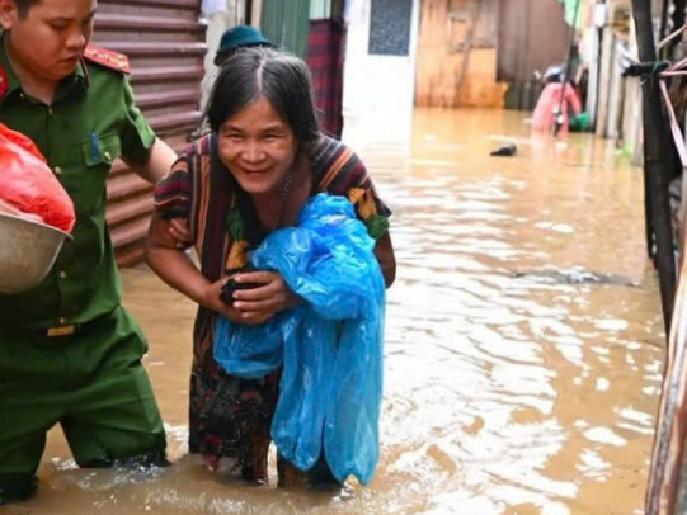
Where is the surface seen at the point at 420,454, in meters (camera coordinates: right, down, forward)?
(0.29, 0.75, 4.41)

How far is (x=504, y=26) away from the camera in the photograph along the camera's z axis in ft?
95.6

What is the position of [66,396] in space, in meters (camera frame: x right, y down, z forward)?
(-0.84, 0.42, 3.46)

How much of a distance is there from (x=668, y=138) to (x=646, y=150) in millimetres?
1213

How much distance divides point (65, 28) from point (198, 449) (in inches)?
54.0

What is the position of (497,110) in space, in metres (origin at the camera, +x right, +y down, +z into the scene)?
(3.70, -3.56, 28.36)

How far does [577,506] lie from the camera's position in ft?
12.8

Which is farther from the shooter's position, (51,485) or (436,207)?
(436,207)

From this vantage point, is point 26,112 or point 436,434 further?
point 436,434

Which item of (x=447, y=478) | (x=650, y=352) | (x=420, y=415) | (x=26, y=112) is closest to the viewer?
(x=26, y=112)

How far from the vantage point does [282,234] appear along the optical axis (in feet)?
10.7

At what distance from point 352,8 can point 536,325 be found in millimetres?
7399

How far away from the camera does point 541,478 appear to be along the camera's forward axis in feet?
13.7

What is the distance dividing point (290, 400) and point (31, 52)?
4.08 feet

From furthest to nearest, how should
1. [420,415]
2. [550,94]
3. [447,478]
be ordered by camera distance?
[550,94] > [420,415] > [447,478]

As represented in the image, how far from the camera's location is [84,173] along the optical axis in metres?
3.36

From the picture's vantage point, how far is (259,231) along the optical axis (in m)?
3.41

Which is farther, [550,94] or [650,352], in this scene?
[550,94]

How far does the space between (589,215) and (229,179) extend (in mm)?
8220

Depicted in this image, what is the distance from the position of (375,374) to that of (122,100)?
1.14 metres

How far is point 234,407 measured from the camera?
140 inches

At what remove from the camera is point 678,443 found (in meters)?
0.97

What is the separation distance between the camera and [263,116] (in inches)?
124
